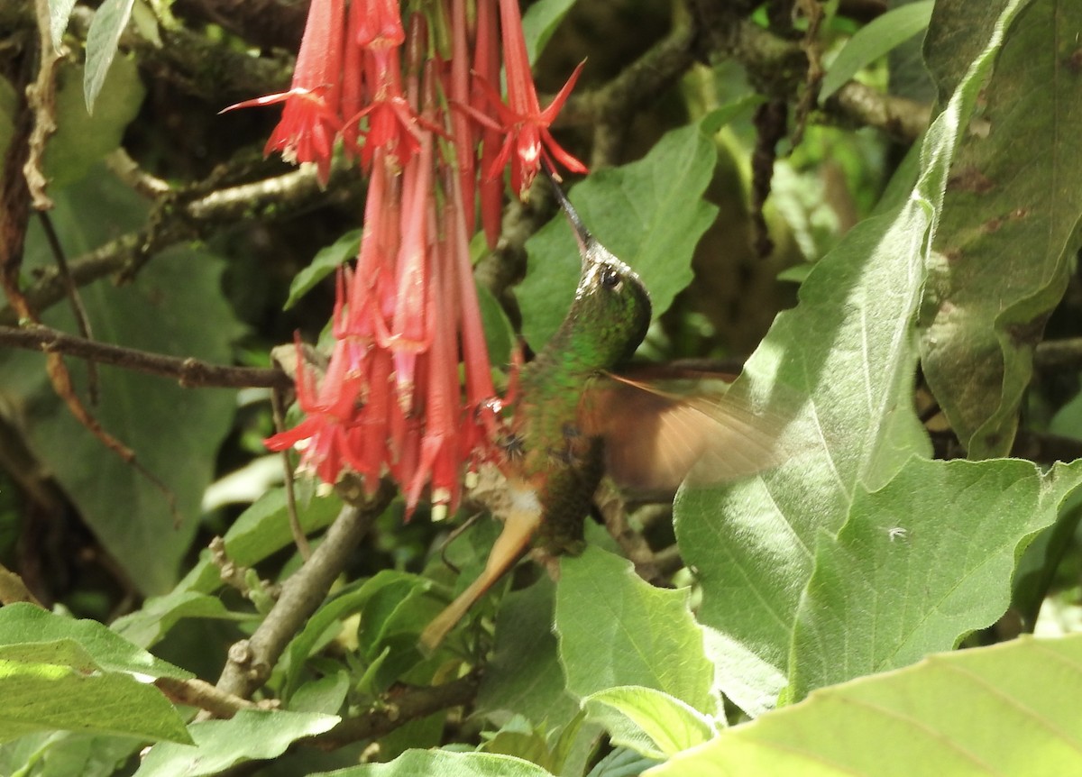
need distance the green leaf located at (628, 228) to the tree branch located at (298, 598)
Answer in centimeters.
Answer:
Estimated: 11.8 cm.
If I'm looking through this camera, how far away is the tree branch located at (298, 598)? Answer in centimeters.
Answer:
I'd estimate 37.3 cm.
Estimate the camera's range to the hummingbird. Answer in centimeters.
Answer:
38.7 cm, roughly.
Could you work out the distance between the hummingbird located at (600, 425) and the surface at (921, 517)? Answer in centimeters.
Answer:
Best guess: 9.6 cm.
